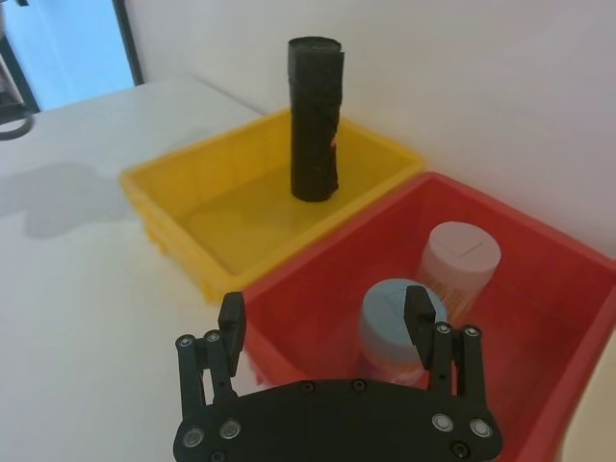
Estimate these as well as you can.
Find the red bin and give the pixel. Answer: (539, 289)
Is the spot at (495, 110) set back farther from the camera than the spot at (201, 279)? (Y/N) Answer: Y
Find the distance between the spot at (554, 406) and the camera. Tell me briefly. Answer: Somewhere near 19.4 centimetres.
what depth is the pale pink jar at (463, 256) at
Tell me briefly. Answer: 25.7 centimetres.
